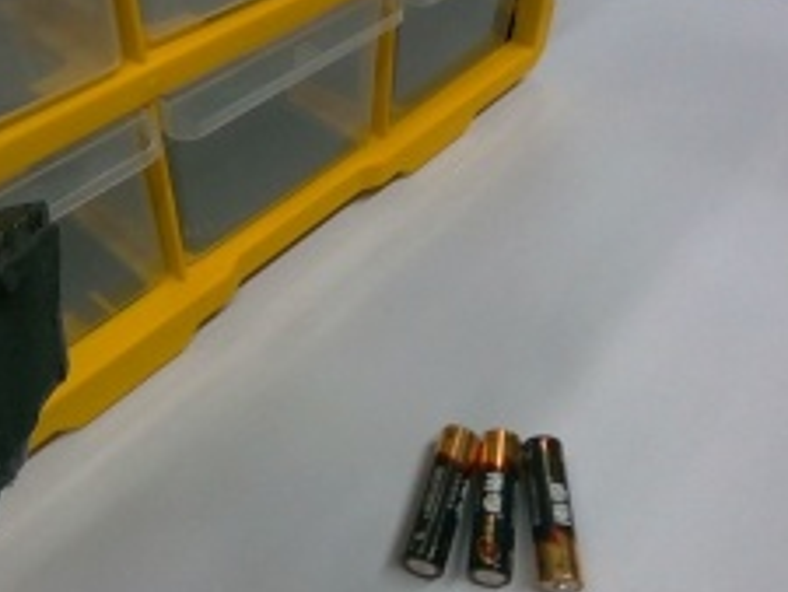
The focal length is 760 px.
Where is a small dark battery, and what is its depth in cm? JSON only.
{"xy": [432, 530], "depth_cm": 23.7}
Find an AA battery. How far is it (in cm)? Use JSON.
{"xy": [495, 467], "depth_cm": 25.2}
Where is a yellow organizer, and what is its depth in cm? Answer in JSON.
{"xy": [155, 5], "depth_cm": 22.5}
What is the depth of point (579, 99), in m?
0.435
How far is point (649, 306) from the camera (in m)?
0.324
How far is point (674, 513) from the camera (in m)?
0.257
